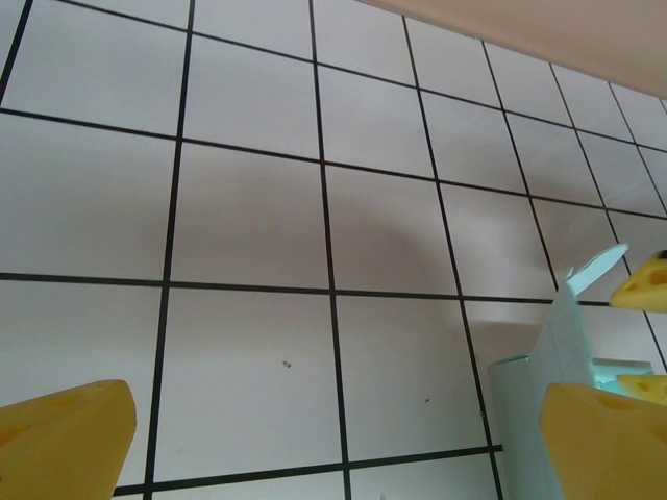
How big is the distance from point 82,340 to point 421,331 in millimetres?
198

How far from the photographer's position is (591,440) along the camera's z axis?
0.078m

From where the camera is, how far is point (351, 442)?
231 mm

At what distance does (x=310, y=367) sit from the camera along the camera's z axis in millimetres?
240

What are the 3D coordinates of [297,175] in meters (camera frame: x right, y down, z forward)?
(-0.024, -0.054, 0.291)

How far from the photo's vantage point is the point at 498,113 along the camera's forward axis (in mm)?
407

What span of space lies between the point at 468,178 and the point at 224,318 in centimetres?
23.7

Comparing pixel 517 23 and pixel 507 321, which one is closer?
pixel 507 321

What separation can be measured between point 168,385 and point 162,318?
0.036 m

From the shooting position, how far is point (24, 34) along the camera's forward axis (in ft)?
0.850

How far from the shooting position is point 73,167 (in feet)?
0.778

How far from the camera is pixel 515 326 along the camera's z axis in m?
0.306

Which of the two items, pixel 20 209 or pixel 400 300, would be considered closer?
pixel 20 209

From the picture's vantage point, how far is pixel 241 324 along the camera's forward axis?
0.773ft

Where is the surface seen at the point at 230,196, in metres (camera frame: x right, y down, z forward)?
(-0.065, -0.036, 0.266)

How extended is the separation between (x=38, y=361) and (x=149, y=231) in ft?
0.278

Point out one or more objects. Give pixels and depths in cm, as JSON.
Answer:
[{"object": "box", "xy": [516, 416], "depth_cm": 25.7}]

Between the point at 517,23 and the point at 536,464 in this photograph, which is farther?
the point at 517,23
